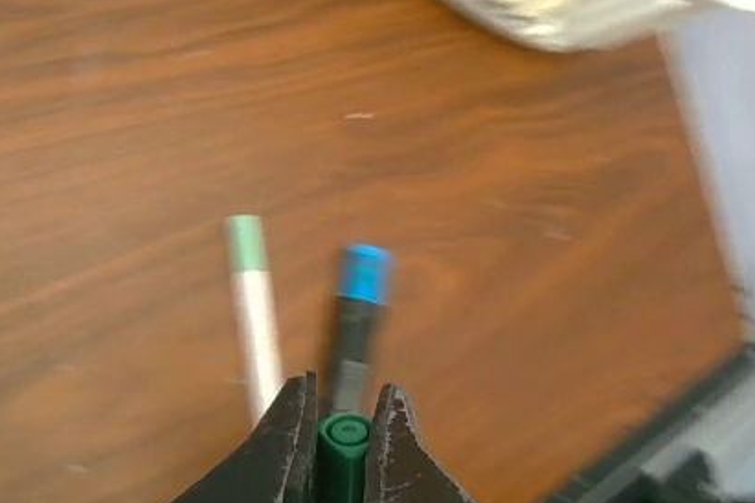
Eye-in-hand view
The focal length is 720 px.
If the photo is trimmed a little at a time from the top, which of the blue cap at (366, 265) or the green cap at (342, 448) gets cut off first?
The blue cap

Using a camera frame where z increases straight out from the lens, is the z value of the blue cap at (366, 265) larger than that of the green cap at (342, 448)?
Yes

